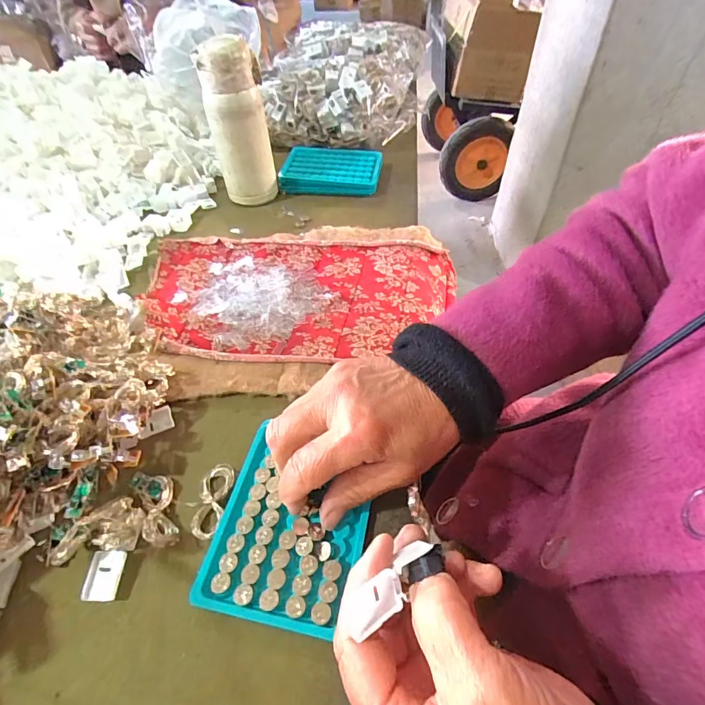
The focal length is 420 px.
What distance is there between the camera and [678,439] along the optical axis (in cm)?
22.7

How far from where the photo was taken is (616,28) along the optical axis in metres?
0.858

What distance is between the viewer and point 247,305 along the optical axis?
0.412 meters

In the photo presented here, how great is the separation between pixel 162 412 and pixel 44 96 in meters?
0.524

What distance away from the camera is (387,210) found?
0.534 meters

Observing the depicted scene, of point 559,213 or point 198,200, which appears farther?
point 559,213

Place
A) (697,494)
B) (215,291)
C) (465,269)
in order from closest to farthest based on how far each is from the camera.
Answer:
(697,494), (215,291), (465,269)

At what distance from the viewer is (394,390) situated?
24.4cm

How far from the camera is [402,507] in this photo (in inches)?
11.25

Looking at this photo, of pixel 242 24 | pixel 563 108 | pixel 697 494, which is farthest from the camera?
pixel 563 108

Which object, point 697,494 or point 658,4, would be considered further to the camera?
point 658,4

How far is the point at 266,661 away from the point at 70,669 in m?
0.110

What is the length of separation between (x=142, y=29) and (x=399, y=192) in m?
0.600

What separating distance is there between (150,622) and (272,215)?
1.443 feet

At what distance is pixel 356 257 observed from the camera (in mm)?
459

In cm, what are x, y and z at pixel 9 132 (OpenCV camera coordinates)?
(-46.0, -29.5, 56.2)

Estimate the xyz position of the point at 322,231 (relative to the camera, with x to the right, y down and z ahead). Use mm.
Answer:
(-34, -140, 483)

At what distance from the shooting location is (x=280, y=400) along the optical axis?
1.141 ft

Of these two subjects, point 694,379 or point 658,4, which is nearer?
point 694,379

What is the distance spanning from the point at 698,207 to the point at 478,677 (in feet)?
0.932

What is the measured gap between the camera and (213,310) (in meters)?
0.412

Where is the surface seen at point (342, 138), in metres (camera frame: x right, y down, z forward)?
(-0.015, -0.323, 0.633)

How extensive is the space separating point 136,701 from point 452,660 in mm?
182
